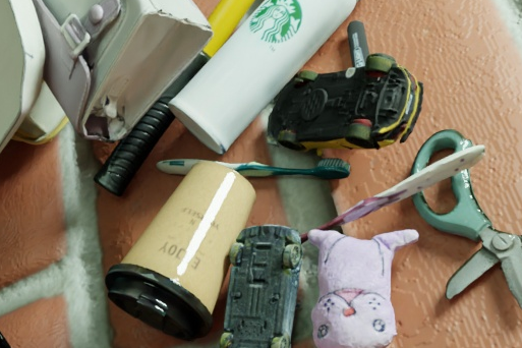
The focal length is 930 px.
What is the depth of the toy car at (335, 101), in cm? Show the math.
Edges: (273, 104), (423, 99)
True size parallel to the image plane ≈ 12.2 cm
Size in pixels = √((423 − 273)² + (104 − 99)²) = 150 px
Distance = focal length × true size ÷ size in pixels = 930 × 12.2 ÷ 150 = 75.6 cm
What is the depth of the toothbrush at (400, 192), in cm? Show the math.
Edges: (321, 230), (485, 148)
True size parallel to the image plane ≈ 14.1 cm
Size in pixels = √((485 − 321)² + (230 − 148)²) = 183 px
Distance = focal length × true size ÷ size in pixels = 930 × 14.1 ÷ 183 = 71.7 cm
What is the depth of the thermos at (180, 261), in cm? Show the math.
Edges: (216, 161), (157, 330)
True size parallel to the image plane ≈ 14.3 cm
Size in pixels = √((216 − 157)² + (330 − 161)²) = 179 px
Distance = focal length × true size ÷ size in pixels = 930 × 14.3 ÷ 179 = 74.3 cm
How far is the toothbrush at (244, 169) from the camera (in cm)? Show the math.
Edges: (157, 169), (351, 169)
True size parallel to the image plane ≈ 16.7 cm
Size in pixels = 351 − 157 = 194 px
Distance = focal length × true size ÷ size in pixels = 930 × 16.7 ÷ 194 = 80.1 cm
